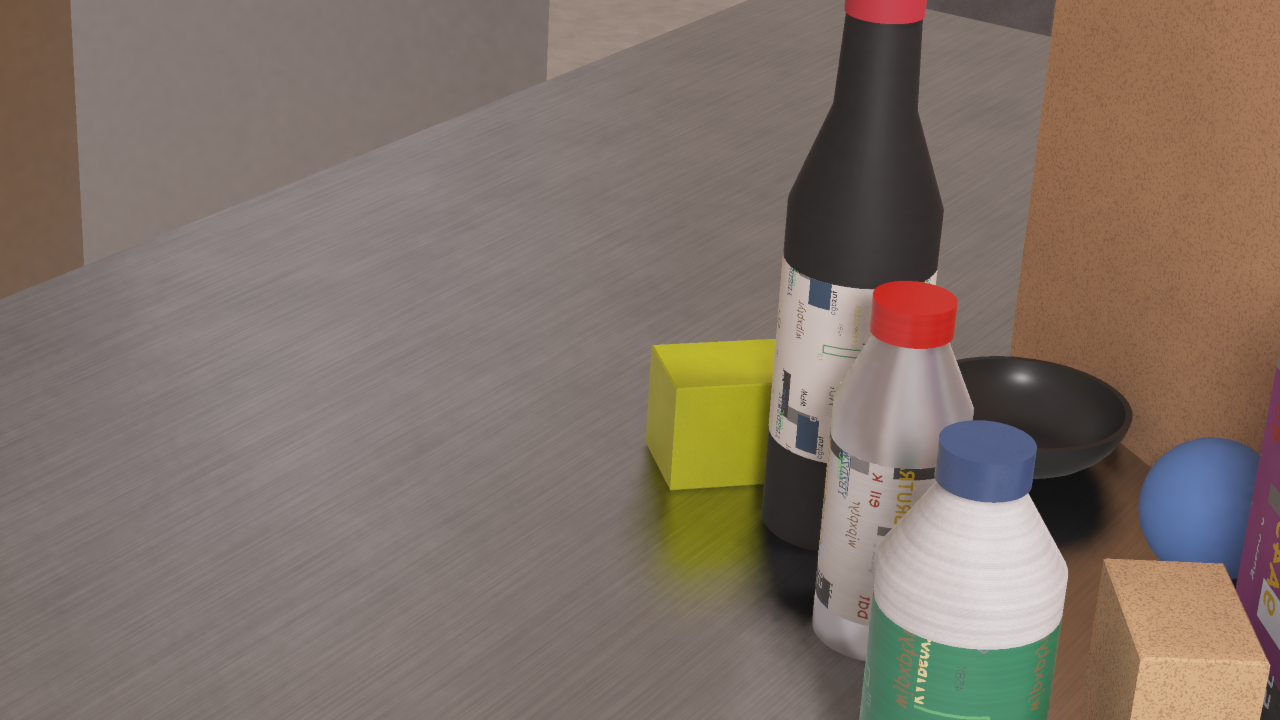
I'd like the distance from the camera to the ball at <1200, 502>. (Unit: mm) roughly 895 millimetres
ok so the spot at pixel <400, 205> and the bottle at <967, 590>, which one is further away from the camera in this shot the spot at pixel <400, 205>
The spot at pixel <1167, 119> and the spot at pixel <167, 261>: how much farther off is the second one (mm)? roughly 191 millimetres
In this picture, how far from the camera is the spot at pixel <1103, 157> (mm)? roughly 1022 millimetres
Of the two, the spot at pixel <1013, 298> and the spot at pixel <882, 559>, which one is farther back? the spot at pixel <1013, 298>
